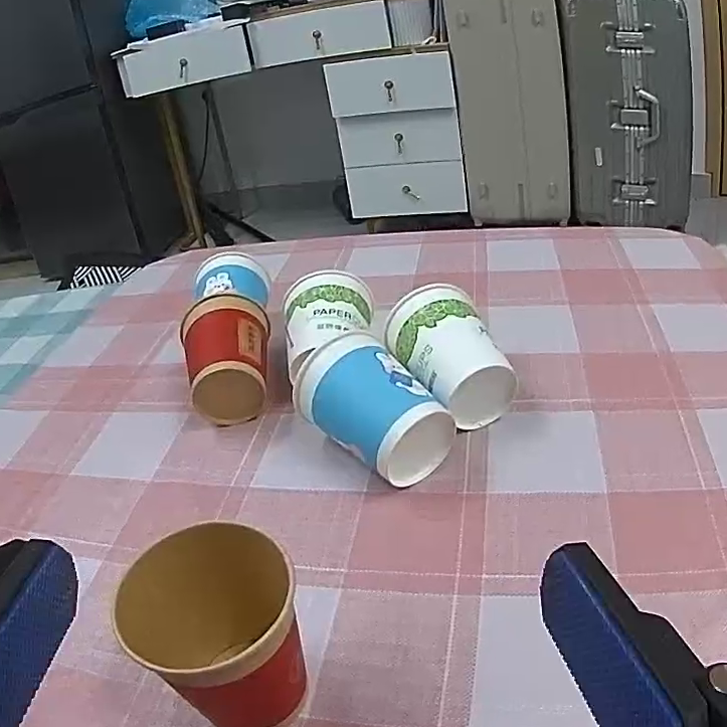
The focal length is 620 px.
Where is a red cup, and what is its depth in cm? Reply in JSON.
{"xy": [221, 333], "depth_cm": 46.4}
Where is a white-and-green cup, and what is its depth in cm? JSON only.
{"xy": [439, 338], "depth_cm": 40.0}
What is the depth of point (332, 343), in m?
0.394
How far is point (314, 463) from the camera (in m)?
0.411
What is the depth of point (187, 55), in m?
1.719
